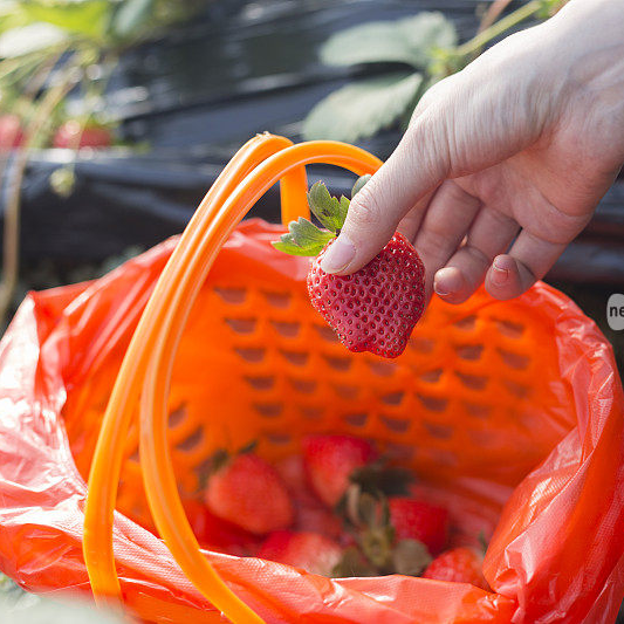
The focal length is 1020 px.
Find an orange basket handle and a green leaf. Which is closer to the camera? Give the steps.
Orange basket handle: pixel (160, 358), depth ≈ 31.8 cm
Green leaf: pixel (391, 41), depth ≈ 56.4 cm
Depths: 31.8 < 56.4
Answer: orange basket handle
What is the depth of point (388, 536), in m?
0.472
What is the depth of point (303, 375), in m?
0.528
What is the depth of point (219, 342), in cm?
52.3
